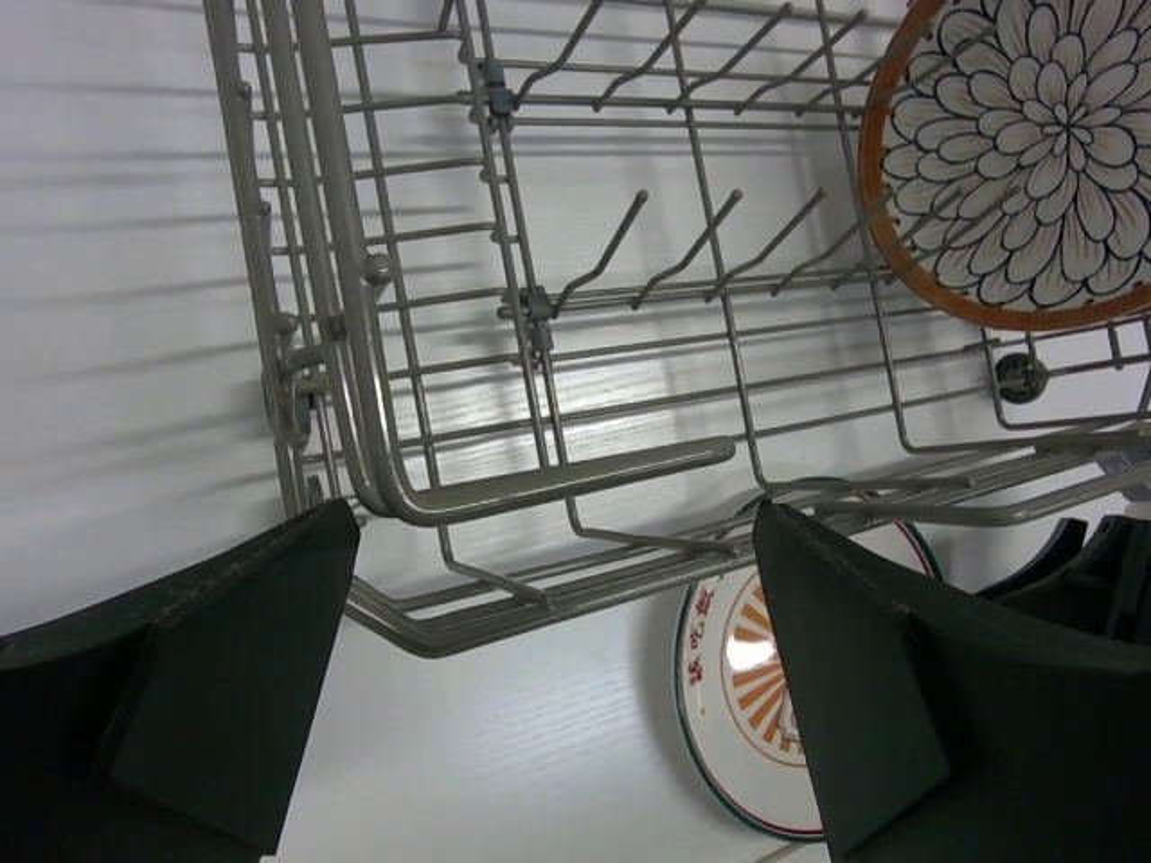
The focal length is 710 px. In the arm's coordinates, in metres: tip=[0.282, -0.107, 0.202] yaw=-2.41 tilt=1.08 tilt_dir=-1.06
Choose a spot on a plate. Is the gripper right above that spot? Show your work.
Plate: at (1017, 139)
Spot straight below the gripper: (405, 539)
Offset right in the picture ≈ 0.319 m
Offset up in the picture ≈ 0.224 m
Picture right, in the arm's axes = (cos(yaw), sin(yaw)) = (cos(-2.41), sin(-2.41)) = (-0.744, -0.668)
Picture up, in the arm's axes = (-sin(yaw), cos(yaw)) = (0.668, -0.744)
Move = offset right × picture right + offset up × picture up = 0.319 × (-0.744, -0.668) + 0.224 × (0.668, -0.744) = (-0.088, -0.380) m
Goal = tip + move = (0.282, -0.107) + (-0.088, -0.380) = (0.194, -0.487) m
Distance to move = √((-0.088)² + (-0.380)²) = 0.390 m
Lined up (within 0.02 m)? 0.390 ≥ 0.02, so no
